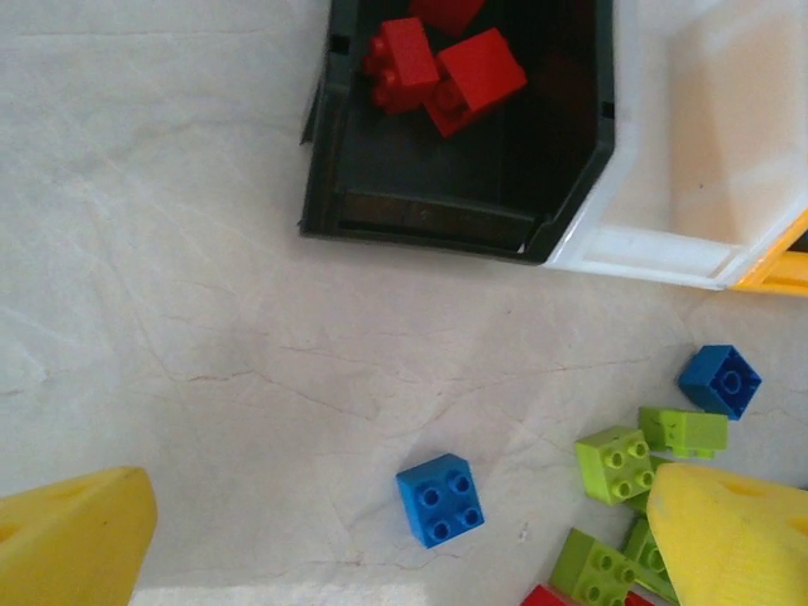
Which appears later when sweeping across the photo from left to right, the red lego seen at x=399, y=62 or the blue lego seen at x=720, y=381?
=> the blue lego
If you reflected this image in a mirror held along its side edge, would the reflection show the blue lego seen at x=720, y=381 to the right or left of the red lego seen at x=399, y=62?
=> left
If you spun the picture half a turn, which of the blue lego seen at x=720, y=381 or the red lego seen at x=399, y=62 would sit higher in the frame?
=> the blue lego
